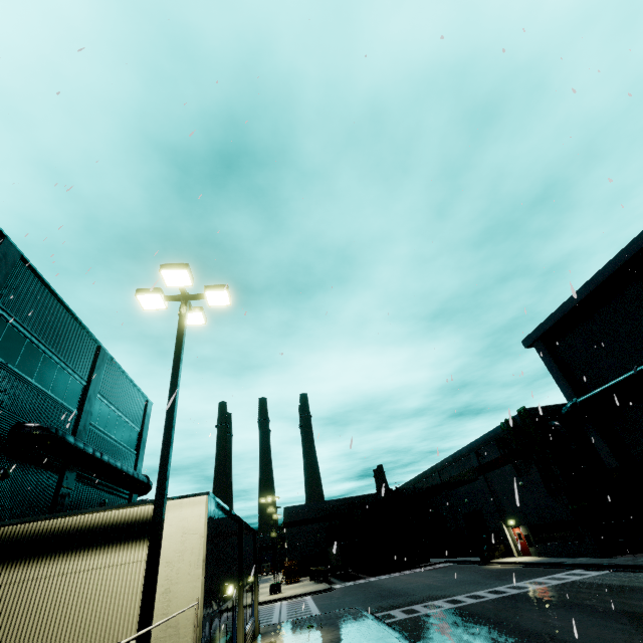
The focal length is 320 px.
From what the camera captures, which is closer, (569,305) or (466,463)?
(569,305)

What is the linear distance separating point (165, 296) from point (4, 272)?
834 centimetres

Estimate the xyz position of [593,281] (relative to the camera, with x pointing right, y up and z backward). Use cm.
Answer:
(1846, 270, -2184)

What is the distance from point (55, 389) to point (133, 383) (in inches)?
309

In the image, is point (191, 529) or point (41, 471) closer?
point (191, 529)

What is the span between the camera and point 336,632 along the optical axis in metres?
15.9

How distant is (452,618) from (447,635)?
300 cm

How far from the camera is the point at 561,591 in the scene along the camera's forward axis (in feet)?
56.2

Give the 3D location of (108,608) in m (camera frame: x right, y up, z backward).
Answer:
(-4.46, -5.99, -6.72)

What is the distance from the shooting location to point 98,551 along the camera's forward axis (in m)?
7.25

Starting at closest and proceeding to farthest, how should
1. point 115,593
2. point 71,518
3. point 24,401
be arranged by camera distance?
point 115,593, point 71,518, point 24,401

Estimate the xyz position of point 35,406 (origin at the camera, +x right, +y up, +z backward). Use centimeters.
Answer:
(-1210, -359, -1361)

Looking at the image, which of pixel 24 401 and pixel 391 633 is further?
pixel 391 633

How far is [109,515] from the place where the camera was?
25.1ft

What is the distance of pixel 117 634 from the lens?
6.51 m

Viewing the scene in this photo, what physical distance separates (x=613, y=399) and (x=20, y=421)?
32.0 m

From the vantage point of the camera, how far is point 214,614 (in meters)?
8.95

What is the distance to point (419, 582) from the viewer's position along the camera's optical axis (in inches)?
1142

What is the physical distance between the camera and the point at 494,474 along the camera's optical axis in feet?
112

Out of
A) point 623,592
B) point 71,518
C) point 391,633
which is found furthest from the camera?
point 623,592

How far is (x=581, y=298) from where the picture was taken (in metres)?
22.8

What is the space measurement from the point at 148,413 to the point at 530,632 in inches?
998

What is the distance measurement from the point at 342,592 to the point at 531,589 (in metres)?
19.7
